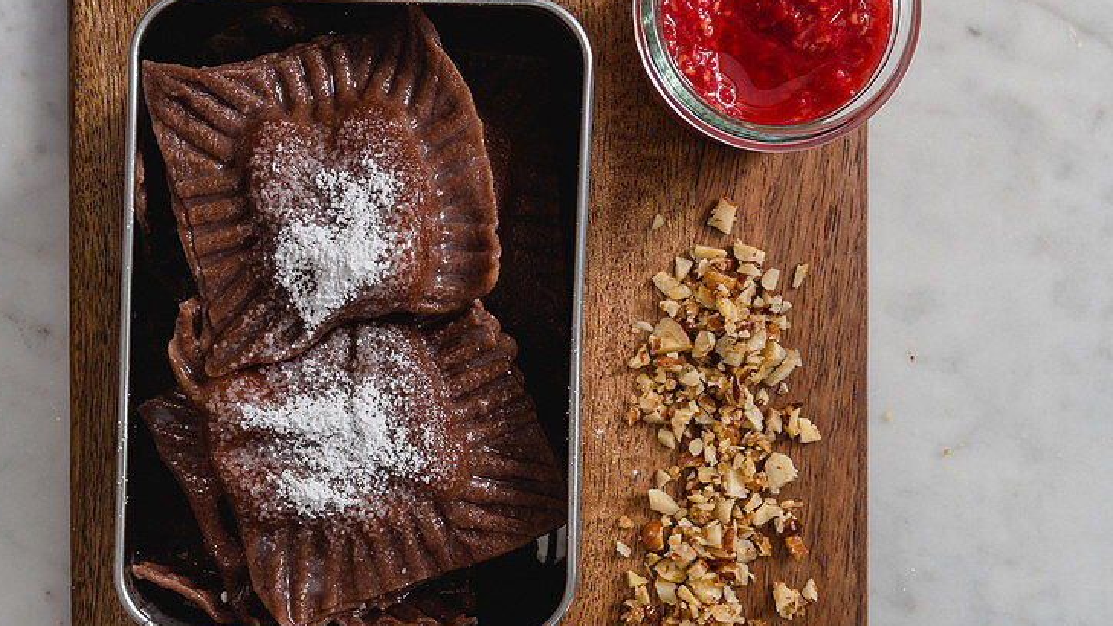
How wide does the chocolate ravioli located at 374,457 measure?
8.3 cm
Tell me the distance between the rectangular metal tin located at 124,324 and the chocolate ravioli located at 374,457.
6.8 cm
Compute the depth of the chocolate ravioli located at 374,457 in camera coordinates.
43.8 cm
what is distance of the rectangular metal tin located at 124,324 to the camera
43.1 cm
